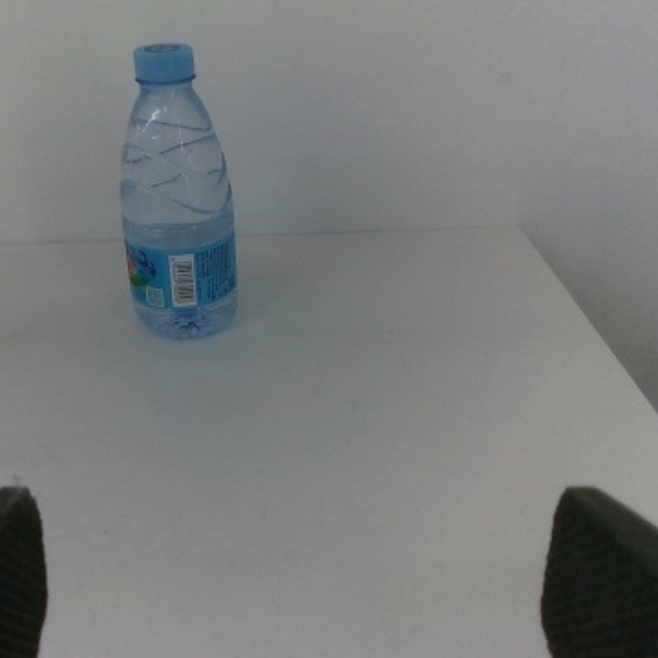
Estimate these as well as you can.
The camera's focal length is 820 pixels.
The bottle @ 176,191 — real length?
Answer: approx. 0.166 metres
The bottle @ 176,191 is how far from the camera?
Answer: approx. 0.462 metres
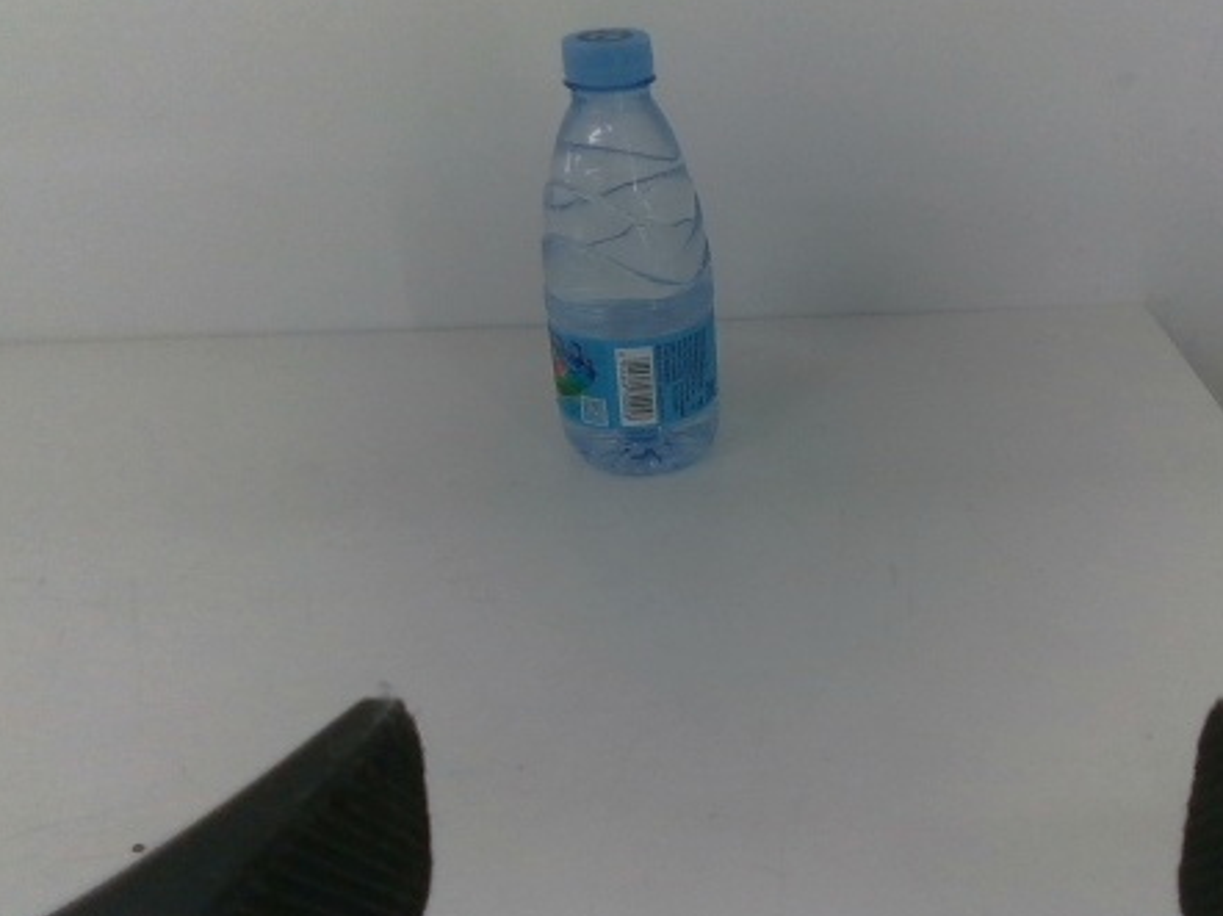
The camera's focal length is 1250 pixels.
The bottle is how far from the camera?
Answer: approx. 0.462 metres
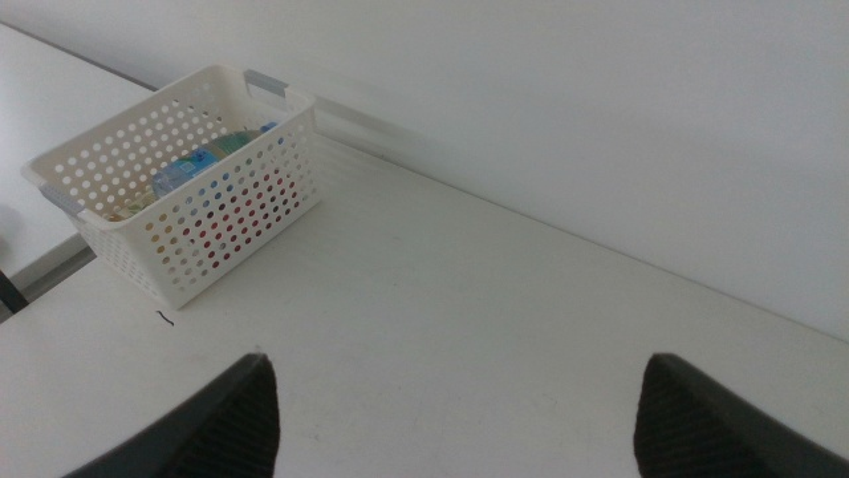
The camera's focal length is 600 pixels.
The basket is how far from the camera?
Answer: approx. 0.595 metres
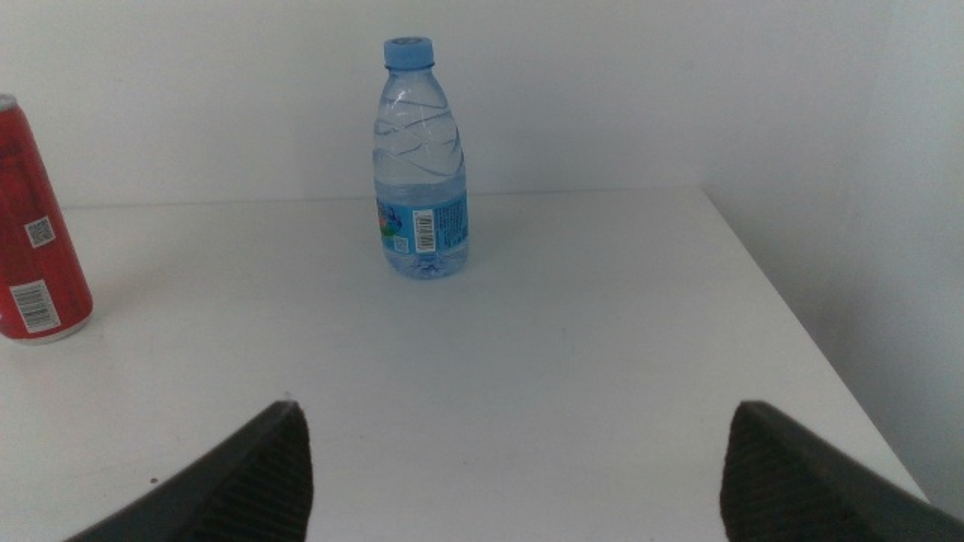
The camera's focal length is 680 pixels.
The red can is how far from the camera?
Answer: approx. 0.435 metres
